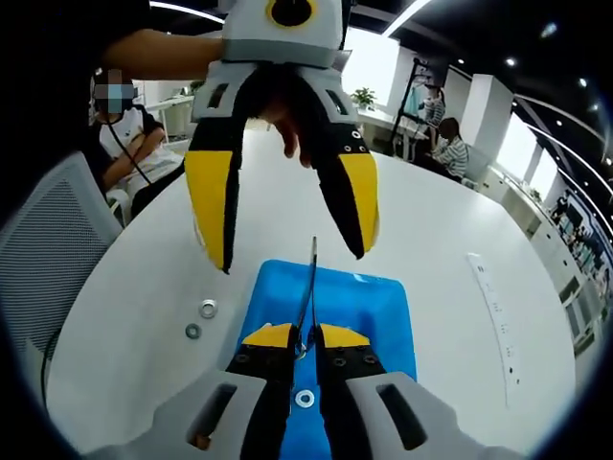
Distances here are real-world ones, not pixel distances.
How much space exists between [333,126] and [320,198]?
24.9cm

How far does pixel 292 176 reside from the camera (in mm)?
388

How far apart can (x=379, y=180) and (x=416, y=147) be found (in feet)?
6.355

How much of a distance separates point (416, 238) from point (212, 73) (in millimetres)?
341

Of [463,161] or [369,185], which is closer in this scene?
[369,185]

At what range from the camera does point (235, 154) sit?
0.079m

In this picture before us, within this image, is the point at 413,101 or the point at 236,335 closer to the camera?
the point at 236,335

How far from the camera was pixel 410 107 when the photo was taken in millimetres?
1329

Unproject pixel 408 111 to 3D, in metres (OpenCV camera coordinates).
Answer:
(0.872, -1.062, 1.353)

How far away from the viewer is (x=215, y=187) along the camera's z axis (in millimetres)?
74

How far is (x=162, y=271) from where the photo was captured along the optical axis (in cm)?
18.4

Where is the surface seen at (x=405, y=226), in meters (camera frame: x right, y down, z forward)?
(0.171, -0.014, 0.323)

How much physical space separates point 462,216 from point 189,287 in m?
0.582

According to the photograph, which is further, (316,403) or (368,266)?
(368,266)

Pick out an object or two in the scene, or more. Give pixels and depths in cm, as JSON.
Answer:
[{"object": "washer", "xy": [305, 397], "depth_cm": 12.2}]

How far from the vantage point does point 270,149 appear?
0.486 metres

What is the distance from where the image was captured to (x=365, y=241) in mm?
89

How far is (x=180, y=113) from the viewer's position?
2.445 m
